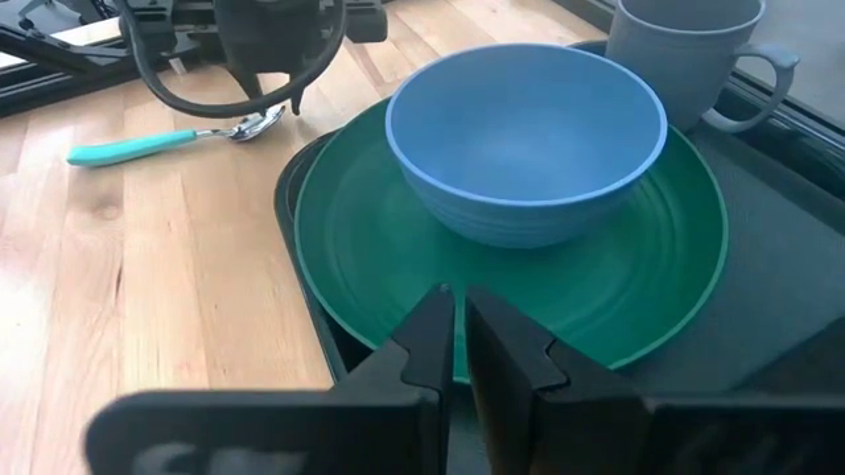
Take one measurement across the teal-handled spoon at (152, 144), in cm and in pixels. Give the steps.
Physical size ≈ 18.4 cm
Edges: (69, 162), (277, 119)
Size in pixels = √((277 − 69)² + (162 − 119)²) = 212 px
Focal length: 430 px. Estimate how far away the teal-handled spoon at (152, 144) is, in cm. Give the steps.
Distance from the camera = focal length × physical size ÷ size in pixels = 430 × 18.4 ÷ 212 = 37.3 cm
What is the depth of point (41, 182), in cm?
37.3
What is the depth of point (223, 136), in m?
0.391
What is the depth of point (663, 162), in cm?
27.5
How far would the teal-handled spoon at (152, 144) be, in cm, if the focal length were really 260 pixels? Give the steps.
Distance from the camera = focal length × physical size ÷ size in pixels = 260 × 18.4 ÷ 212 = 22.6 cm
